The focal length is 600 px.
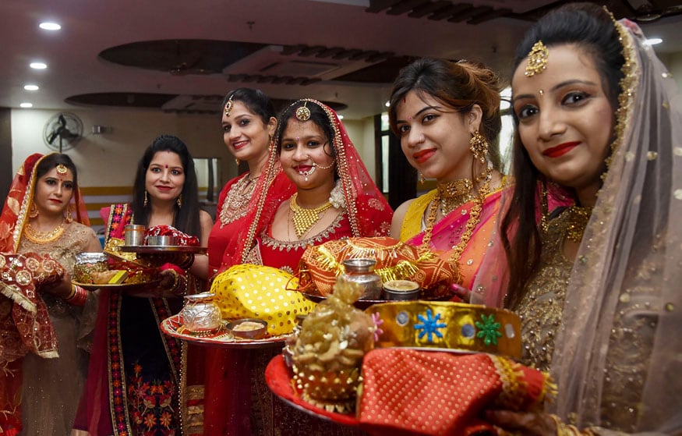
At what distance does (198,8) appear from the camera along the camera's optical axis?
19.2ft

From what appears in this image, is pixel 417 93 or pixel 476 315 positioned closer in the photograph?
pixel 476 315

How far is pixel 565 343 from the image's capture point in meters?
1.19

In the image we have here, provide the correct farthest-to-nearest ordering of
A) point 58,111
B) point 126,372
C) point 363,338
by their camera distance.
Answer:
point 58,111 → point 126,372 → point 363,338

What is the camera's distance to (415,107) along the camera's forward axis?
79.6 inches

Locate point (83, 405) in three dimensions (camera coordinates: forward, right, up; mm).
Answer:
(3301, -1422, -1035)

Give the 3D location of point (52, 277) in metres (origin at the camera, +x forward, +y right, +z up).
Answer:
(3.04, -1.46, -0.30)

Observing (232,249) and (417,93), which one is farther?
(232,249)

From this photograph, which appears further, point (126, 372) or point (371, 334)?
point (126, 372)

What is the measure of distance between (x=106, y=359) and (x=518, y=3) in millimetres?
4720

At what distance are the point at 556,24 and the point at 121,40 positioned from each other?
6608mm

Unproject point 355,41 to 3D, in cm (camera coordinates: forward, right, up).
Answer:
(722, 18, 212)

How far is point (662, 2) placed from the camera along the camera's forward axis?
5484 mm

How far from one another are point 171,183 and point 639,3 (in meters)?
4.17

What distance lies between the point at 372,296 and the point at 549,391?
1.66 feet

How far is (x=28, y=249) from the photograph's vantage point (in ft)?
11.5

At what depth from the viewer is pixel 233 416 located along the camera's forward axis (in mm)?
2482

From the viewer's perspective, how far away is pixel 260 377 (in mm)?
2471

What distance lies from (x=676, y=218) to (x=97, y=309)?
122 inches

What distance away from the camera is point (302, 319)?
1.37 metres

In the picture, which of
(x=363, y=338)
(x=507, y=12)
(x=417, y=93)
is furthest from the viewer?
(x=507, y=12)

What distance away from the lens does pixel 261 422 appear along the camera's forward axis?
8.25 feet

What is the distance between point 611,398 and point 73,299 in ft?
9.86
